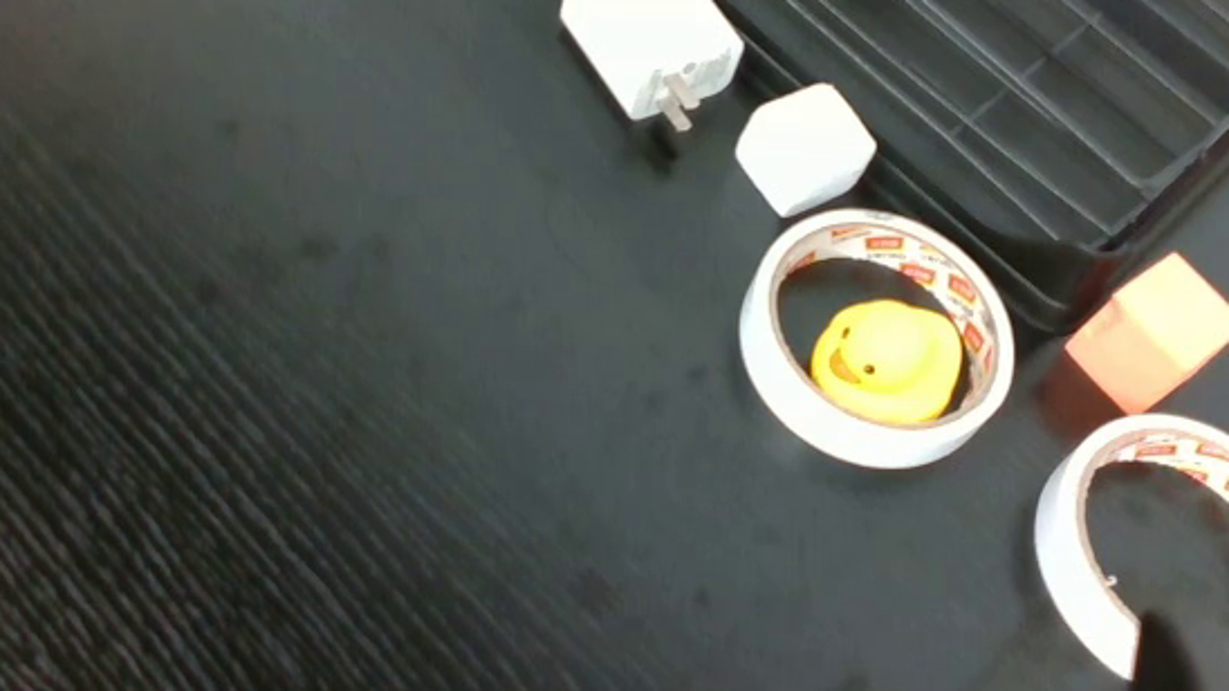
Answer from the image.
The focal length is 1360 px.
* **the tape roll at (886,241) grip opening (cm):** 9.1
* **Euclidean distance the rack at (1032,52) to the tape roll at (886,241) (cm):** 13.1
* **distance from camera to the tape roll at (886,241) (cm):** 48.5
